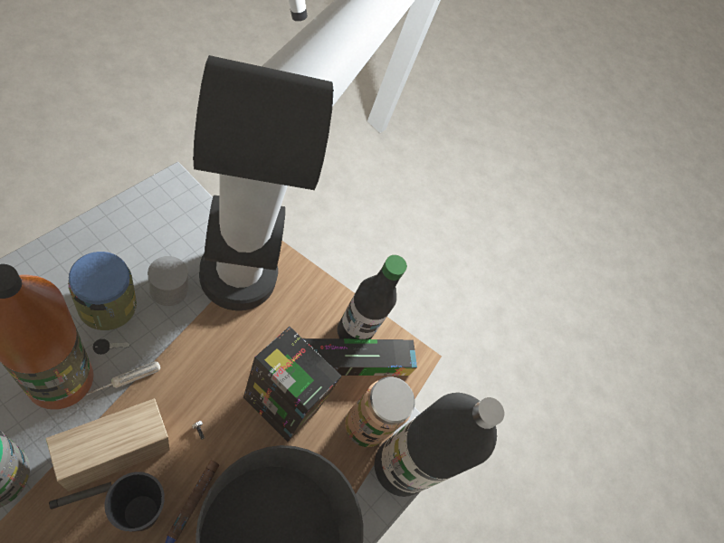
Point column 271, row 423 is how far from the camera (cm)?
86.5 cm

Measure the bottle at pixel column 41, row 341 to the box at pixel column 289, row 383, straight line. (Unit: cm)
27.8 cm

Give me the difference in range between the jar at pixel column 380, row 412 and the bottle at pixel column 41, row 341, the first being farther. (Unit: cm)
14.9 cm

